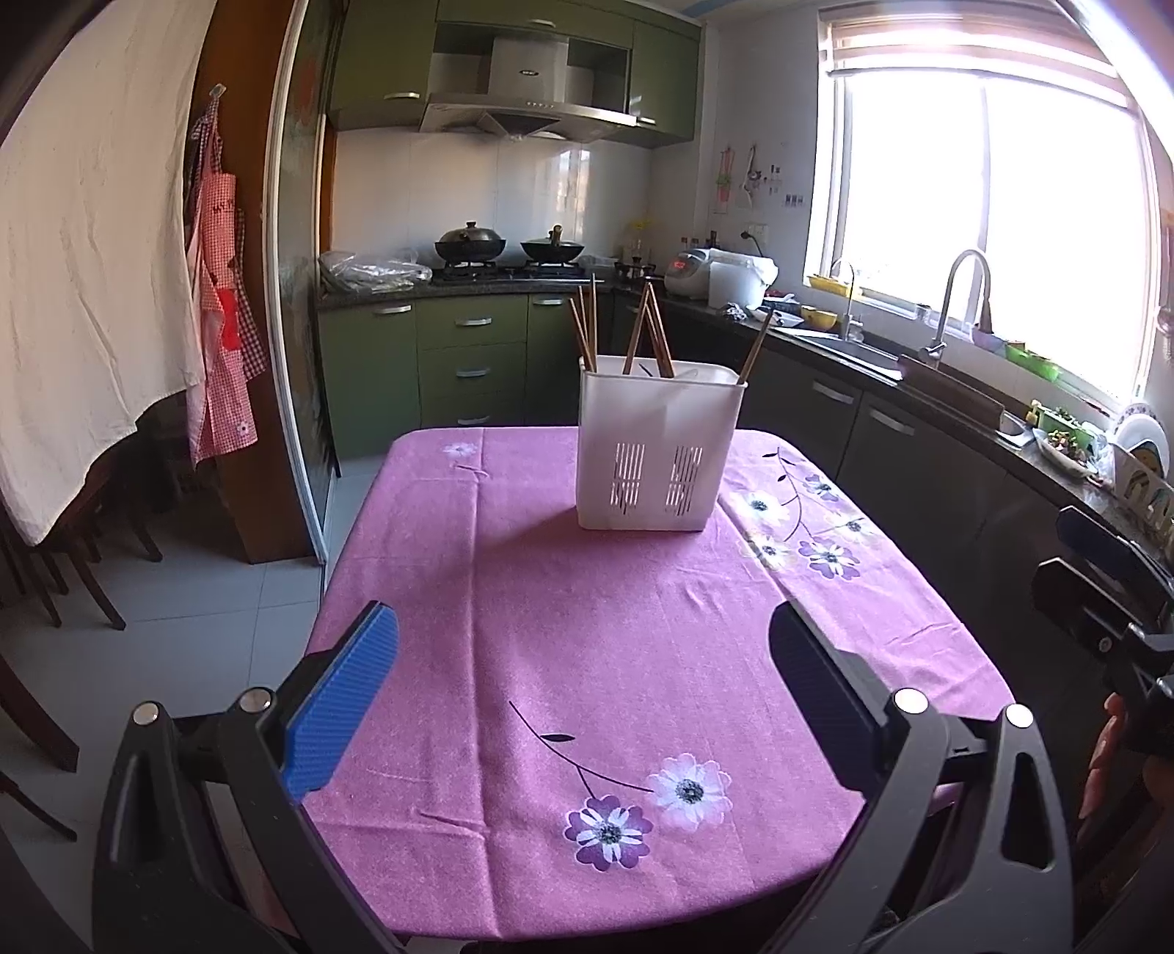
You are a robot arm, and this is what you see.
> Could you tell me the width of the white utensil caddy?
A: 0.078 meters
B: 0.137 meters
C: 0.242 meters
B
> Compute the depth of the pink floral tablecloth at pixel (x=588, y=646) in camera coordinates.
A: 0.317 meters
B: 0.644 meters
C: 1.310 meters
D: 2.663 meters
A
> Please estimate how far the pink floral tablecloth lies from the white utensil caddy at pixel (x=661, y=448).
A: 0.183 meters
B: 0.281 meters
C: 0.431 meters
A
